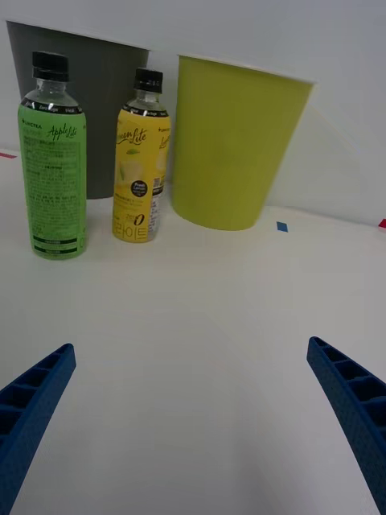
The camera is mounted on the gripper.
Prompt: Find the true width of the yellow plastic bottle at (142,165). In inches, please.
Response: 2.5 inches

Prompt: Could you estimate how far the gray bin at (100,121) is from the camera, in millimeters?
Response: 461 millimeters

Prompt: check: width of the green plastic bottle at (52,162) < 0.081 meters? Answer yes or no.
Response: yes

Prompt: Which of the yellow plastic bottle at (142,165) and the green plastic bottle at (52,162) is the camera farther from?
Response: the yellow plastic bottle

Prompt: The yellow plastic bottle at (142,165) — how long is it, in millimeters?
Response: 206 millimeters

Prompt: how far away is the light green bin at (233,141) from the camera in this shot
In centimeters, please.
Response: 43.1 centimeters

